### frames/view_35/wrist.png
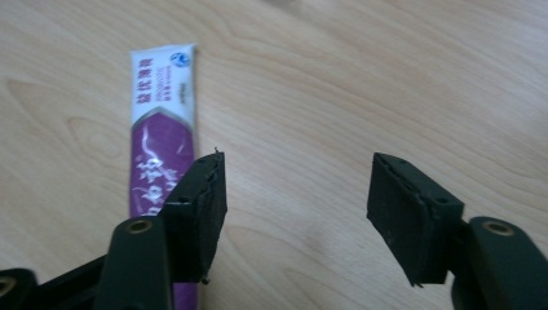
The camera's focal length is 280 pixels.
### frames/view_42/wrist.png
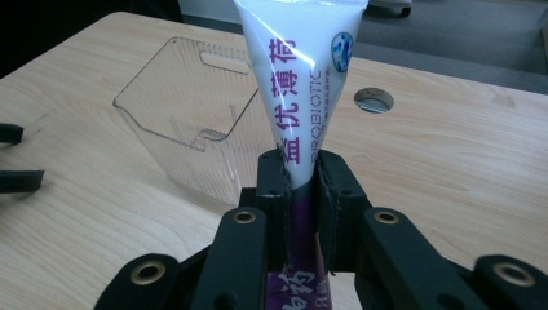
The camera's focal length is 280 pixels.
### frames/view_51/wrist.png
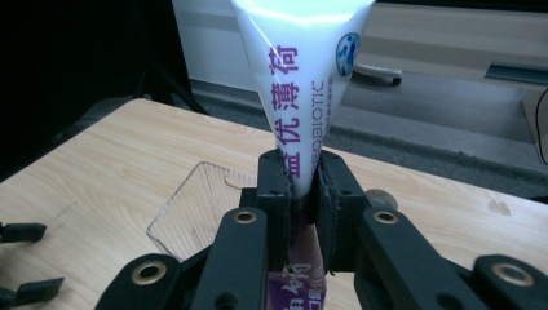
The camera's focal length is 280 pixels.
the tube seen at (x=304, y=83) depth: 2.9 inches.
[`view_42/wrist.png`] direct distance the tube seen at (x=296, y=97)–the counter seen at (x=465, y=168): 11.4 inches.
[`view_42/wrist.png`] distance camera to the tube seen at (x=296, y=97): 3.1 inches.
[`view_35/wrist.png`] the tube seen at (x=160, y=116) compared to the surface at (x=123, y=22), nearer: The tube seen at (x=160, y=116).
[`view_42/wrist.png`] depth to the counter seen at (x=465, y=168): 11.4 inches.
